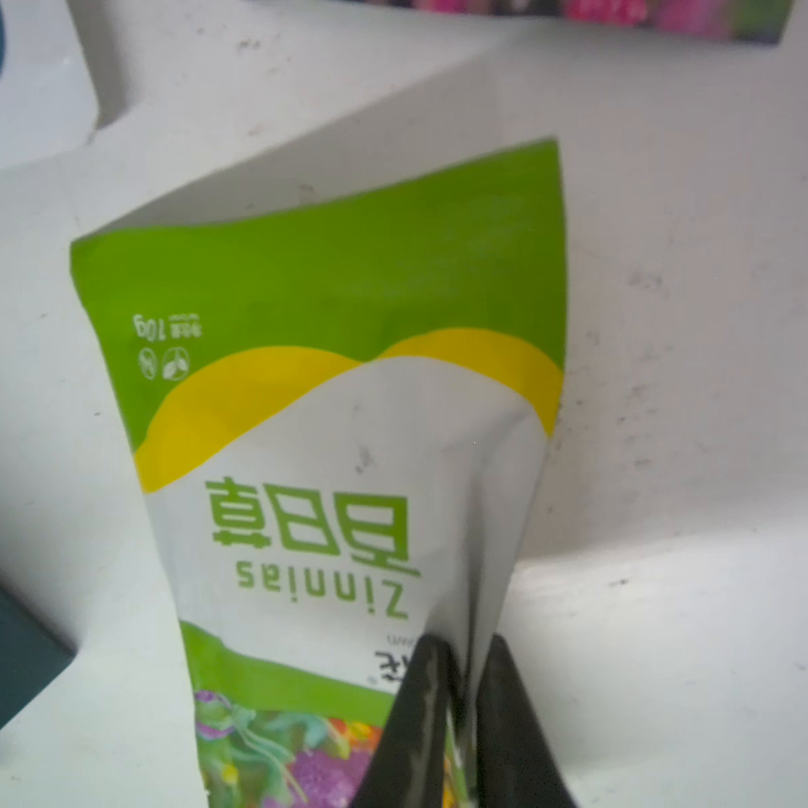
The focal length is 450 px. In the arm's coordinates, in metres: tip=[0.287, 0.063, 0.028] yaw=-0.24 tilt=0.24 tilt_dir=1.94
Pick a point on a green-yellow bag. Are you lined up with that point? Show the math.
Green-yellow bag: at (334, 419)
Going straight down, the gripper lands at: (452, 660)
Gap right in the image ~ -0.027 m
Gap up in the image ~ 0.045 m
Image right, in the arm's axes = (cos(yaw), sin(yaw)) = (cos(-0.24), sin(-0.24)) = (0.971, -0.238)
Image up, in the arm's axes = (-sin(yaw), cos(yaw)) = (0.238, 0.971)
Move = gap right * image right + gap up * image up = -0.027 * (0.971, -0.238) + 0.045 * (0.238, 0.971) = (-0.016, 0.050) m
New position = tip + move = (0.287, 0.063) + (-0.016, 0.050) = (0.271, 0.113) m
Distance to move = sqrt((-0.016)**2 + 0.050**2) = 0.052 m
Lined up (within 0.02 m)? 0.052 >= 0.02, so no
